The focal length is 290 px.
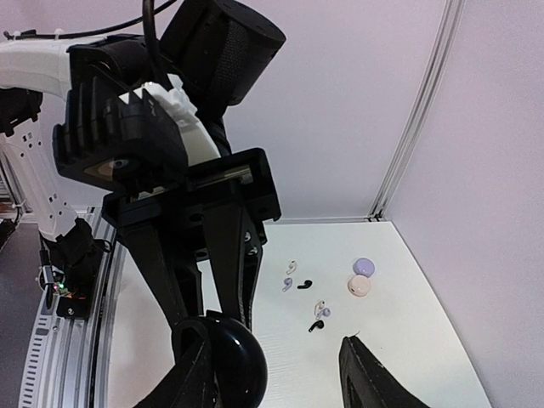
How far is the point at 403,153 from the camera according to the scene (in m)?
0.714

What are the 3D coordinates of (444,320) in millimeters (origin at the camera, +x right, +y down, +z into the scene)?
(389, 268, 544)

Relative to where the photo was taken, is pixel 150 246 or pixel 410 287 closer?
pixel 150 246

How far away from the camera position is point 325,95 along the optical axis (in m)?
0.591

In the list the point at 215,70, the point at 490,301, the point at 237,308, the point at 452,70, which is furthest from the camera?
the point at 452,70

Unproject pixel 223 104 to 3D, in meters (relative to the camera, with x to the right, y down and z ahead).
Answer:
(-0.034, -0.066, 0.186)

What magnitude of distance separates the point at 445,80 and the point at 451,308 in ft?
1.742

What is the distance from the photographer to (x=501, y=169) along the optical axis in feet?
1.431

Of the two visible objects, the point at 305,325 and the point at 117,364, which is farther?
the point at 305,325

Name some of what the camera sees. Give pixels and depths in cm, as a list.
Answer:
- lid (236,360): 9.1 cm
- lavender puck case (364,265): 63.0 cm

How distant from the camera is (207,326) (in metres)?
0.099

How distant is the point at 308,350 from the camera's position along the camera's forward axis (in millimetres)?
469

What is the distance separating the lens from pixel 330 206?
81.6 centimetres

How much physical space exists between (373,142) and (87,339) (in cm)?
76.1

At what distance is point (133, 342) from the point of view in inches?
16.62

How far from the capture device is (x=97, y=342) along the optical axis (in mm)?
401

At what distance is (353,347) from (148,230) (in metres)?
0.108

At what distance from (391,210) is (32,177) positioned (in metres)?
0.843
